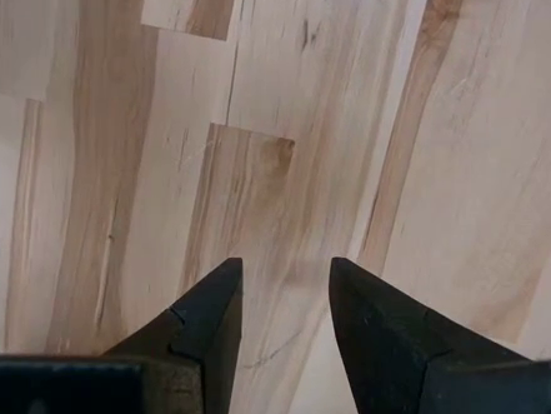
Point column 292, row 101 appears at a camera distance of 19.8cm.
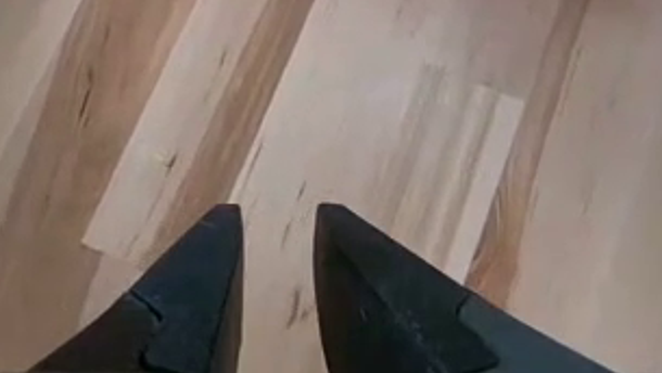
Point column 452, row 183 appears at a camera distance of 26.7cm.
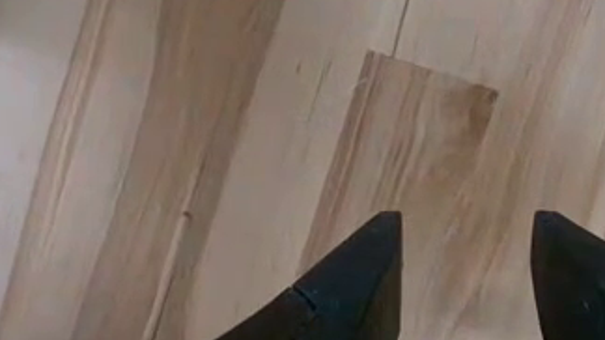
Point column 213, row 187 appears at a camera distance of 21.1cm.
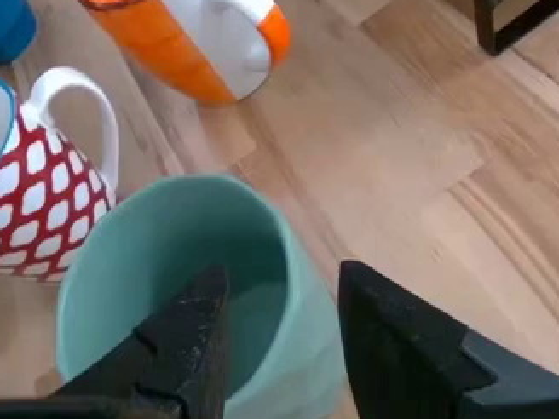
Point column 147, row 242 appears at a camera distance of 21.4cm.
